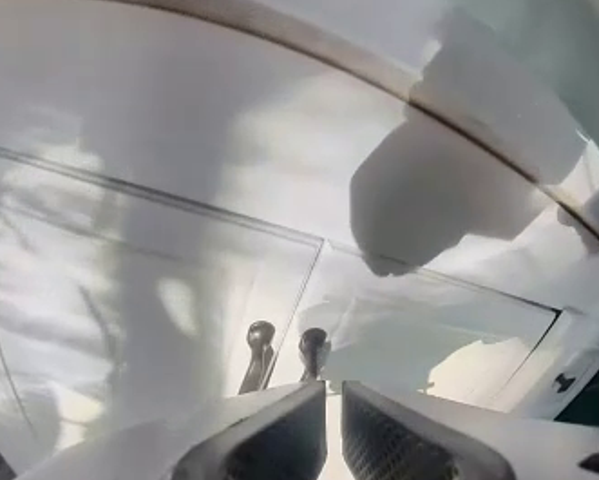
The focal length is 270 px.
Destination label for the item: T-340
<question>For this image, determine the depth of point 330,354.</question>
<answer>191 millimeters</answer>
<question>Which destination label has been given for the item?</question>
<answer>The destination label given is T-340.</answer>
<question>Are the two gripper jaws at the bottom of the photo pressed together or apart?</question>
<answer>The two gripper jaws are apart, with a narrow gap between them.</answer>
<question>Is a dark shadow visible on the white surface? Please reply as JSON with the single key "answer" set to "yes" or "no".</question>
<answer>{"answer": "yes"}</answer>
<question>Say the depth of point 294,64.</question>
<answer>114 millimeters</answer>
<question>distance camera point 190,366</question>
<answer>181 millimeters</answer>
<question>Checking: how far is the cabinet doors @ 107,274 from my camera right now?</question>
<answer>148 millimeters</answer>
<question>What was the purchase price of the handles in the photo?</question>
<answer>Cannot be determined from the photo.</answer>
